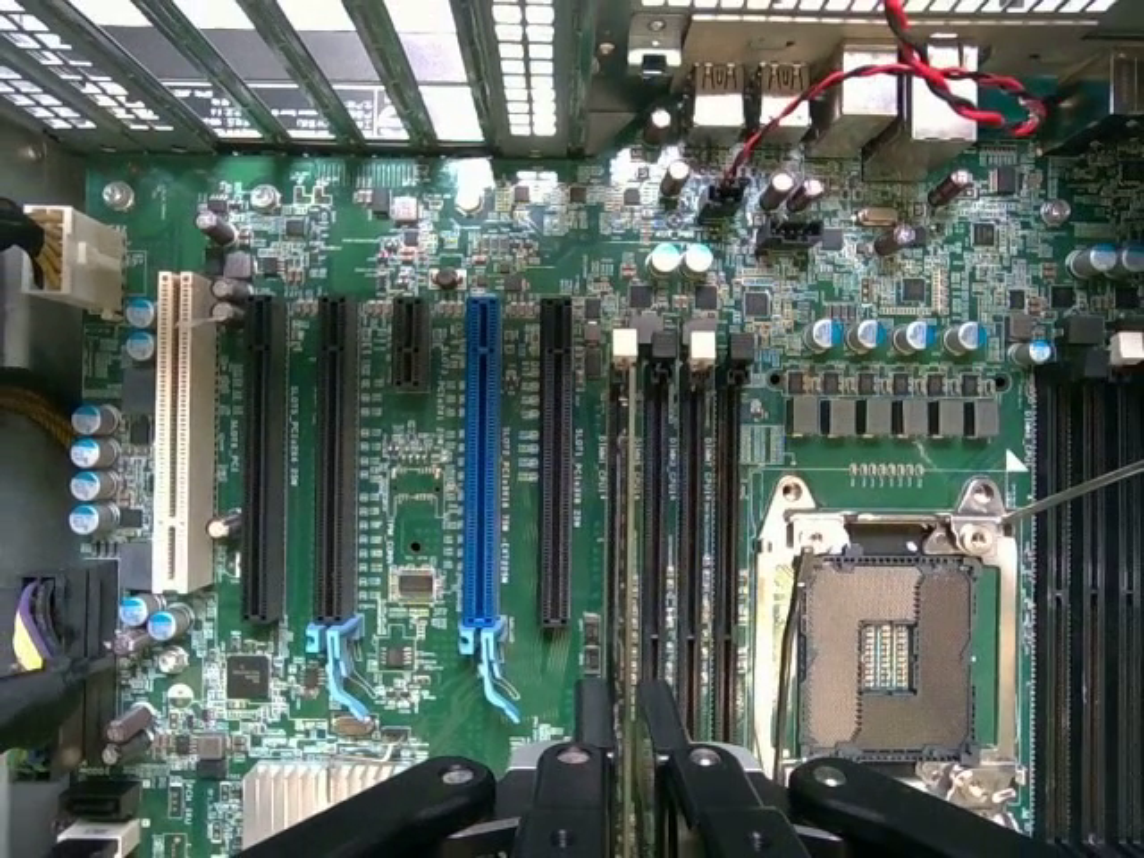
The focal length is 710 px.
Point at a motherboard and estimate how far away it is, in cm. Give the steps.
Pixel: (458, 437)
Edge pixels: (77, 508), (1031, 488)
Apparent size = √((1031 − 77)² + (508 − 488)²) = 954 px
Actual size ≈ 27.0 cm
Depth = focal length × actual size / apparent size = 710 × 27.0 / 954 = 20.1 cm
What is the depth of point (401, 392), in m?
0.202
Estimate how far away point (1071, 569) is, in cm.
20.3
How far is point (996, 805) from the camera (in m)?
0.198
